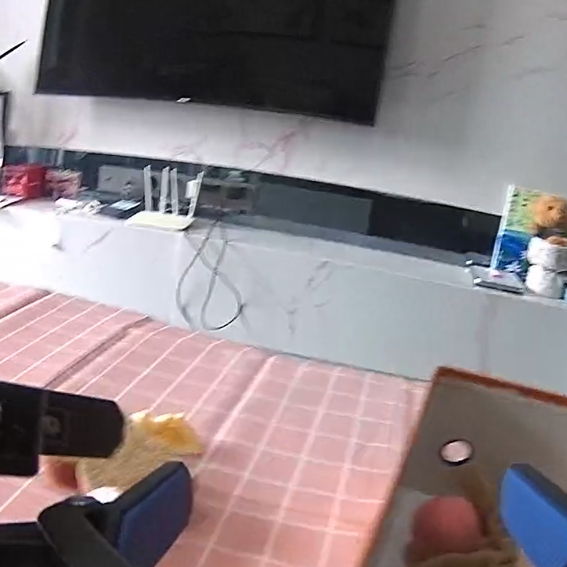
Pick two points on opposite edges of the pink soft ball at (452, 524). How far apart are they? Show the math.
True size: about 4.8 cm
Edge pixels: (411, 530), (482, 520)
Size in pixels = sqrt((482 - 411)^2 + (530 - 520)^2) = 72 px
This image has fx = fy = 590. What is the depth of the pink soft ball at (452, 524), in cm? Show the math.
Depth = focal length * true size / size in pixels = 590 * 4.8 / 72 = 39.3 cm
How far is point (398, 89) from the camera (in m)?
1.69
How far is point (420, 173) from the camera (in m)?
1.77
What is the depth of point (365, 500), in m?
0.46
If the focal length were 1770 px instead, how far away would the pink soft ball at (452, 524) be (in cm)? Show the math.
Depth = focal length * true size / size in pixels = 1770 * 4.8 / 72 = 118.0 cm
